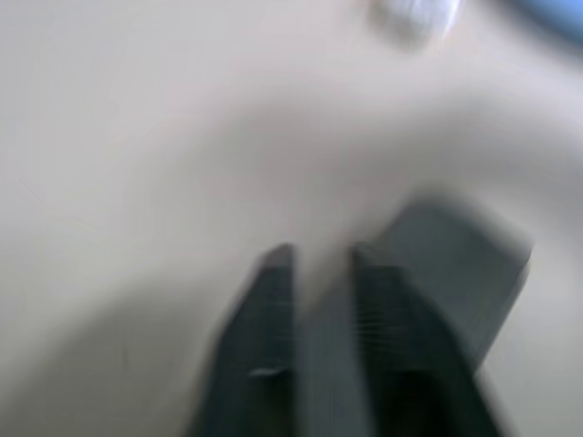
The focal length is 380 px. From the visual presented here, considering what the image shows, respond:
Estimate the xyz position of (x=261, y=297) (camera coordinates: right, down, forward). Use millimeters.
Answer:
(-6, 16, 73)

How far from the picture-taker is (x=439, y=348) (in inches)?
2.51

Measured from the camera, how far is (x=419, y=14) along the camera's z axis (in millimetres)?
268

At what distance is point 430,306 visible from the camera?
72 mm

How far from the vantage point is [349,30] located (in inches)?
10.43

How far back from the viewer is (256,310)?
7.0 centimetres

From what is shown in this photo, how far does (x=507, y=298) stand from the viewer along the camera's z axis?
159mm

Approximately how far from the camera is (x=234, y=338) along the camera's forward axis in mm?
65

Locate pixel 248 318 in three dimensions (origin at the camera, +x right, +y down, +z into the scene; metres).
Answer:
(-0.008, 0.018, 0.069)

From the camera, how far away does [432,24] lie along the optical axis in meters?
0.272

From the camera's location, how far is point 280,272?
0.266 ft
